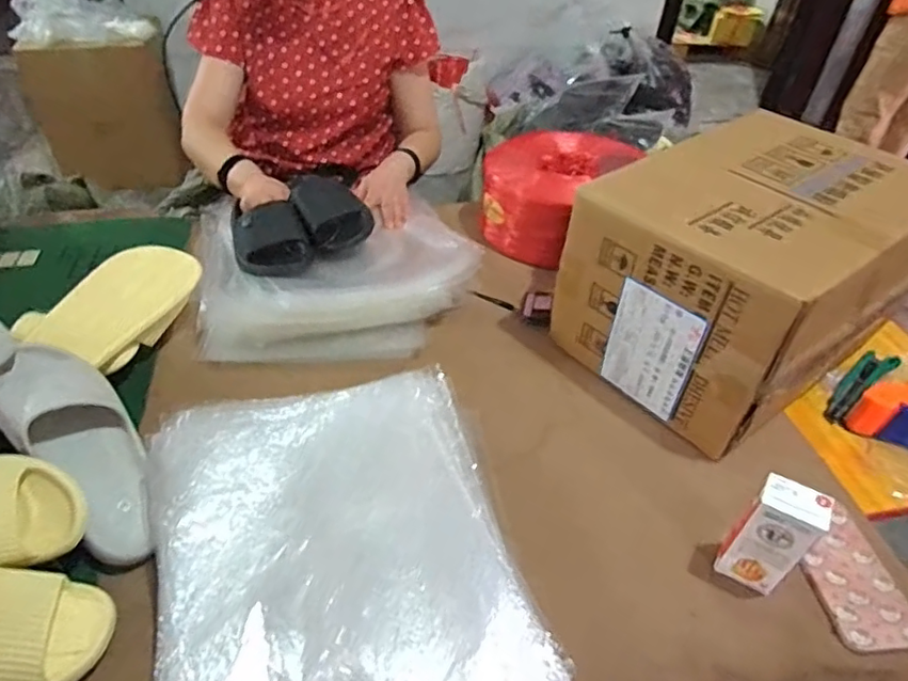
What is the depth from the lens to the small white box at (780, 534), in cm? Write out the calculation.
Opposite edges: (808, 487), (743, 585)
Real size parallel to the image plane ~ 11.4 cm
Size in the image = sqrt((808 - 743)**2 + (585 - 487)**2) = 118 px
Focal length ~ 630 px
Distance = focal length * real size / size in the image = 630 * 11.4 / 118 = 60.9 cm
